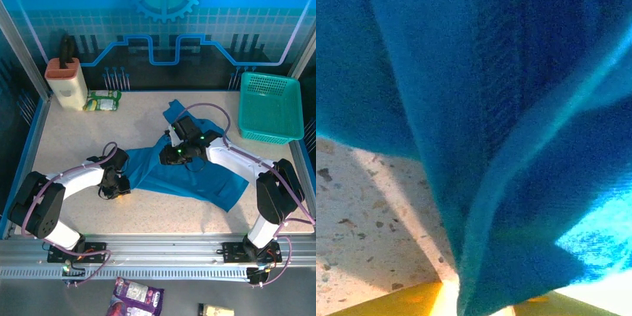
Seen from my wrist camera, is the hanging t-shirt near <537, 95> above or below my line, and how far?
1: 6cm up
2: 6cm down

1

